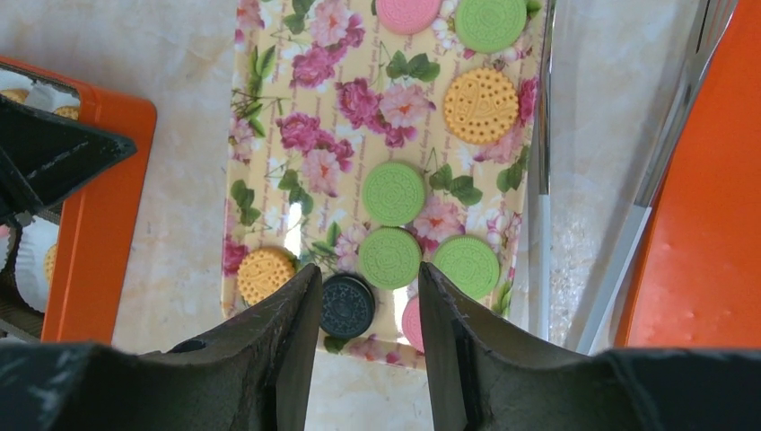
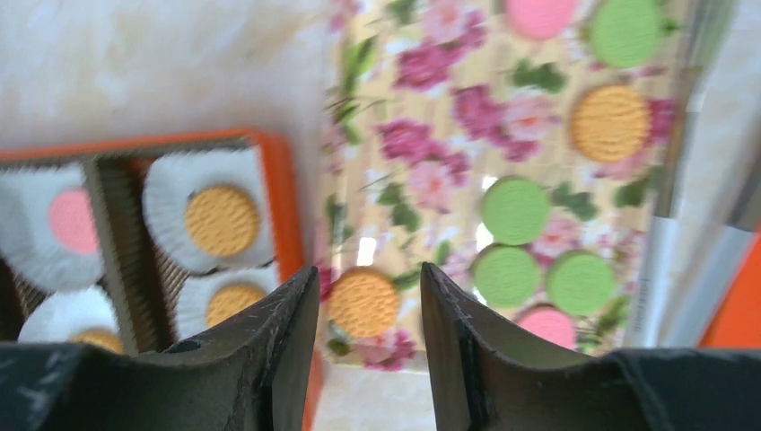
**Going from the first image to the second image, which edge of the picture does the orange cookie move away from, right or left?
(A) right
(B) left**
B

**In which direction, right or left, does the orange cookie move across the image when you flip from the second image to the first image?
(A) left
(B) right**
A

